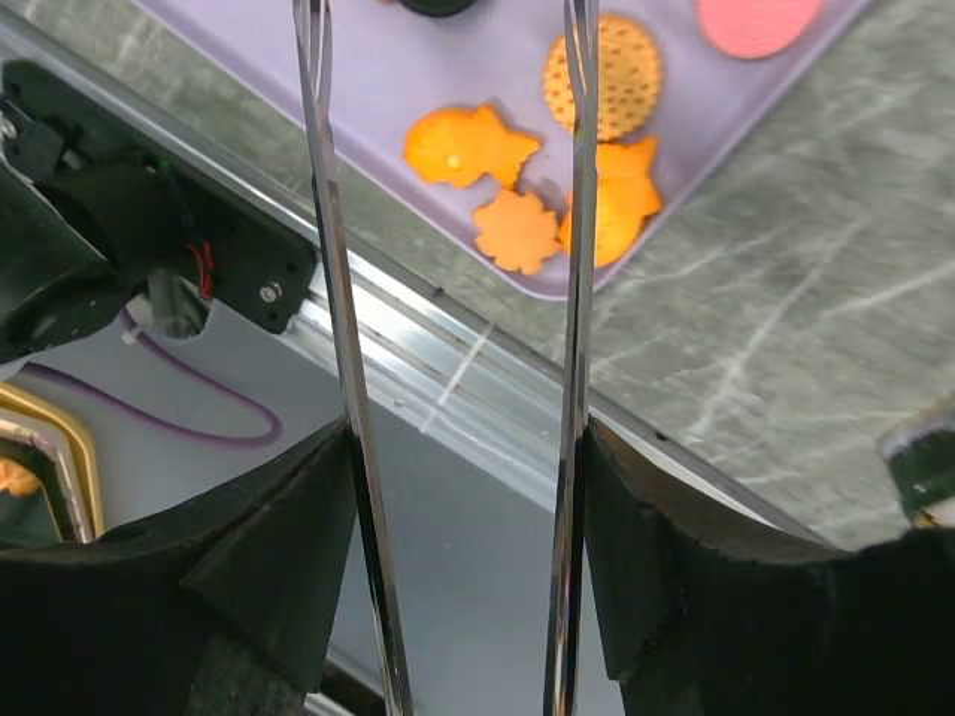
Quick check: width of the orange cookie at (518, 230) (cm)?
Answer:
I'd say 3.7 centimetres.
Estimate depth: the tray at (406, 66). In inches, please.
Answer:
Estimated at 10.4 inches.
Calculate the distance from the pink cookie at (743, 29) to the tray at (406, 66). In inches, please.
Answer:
Roughly 5.6 inches in a straight line.
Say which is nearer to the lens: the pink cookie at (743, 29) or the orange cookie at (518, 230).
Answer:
That would be the pink cookie.
